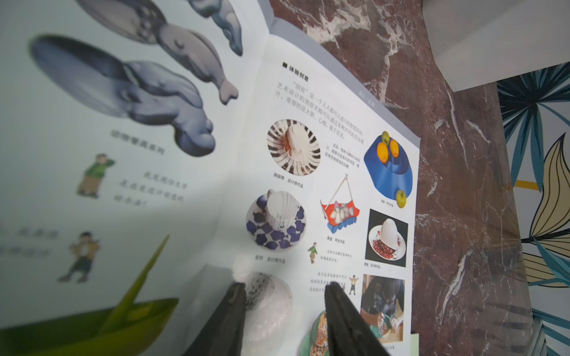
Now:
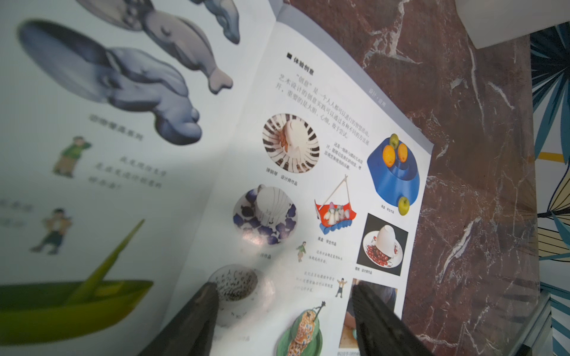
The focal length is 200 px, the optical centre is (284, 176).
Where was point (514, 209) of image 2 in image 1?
[500, 238]
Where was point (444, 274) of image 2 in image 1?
[444, 315]
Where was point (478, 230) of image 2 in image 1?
[471, 263]
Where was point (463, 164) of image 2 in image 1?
[452, 199]
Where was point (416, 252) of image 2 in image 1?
[415, 295]
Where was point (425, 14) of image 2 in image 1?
[408, 65]
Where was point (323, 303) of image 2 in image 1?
out of view
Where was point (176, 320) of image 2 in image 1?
on the gripper
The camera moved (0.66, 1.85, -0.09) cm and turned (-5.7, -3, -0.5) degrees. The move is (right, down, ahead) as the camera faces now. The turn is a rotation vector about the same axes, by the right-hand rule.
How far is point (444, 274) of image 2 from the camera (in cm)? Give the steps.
Match in image 1: (444, 315)
Lens distortion: small, but non-square pixels can throw off triangulation
Estimated depth ≈ 21.7 cm
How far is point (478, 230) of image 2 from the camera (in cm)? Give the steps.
Match in image 1: (471, 263)
Lens distortion: small, but non-square pixels can throw off triangulation
Estimated depth ≈ 26.4 cm
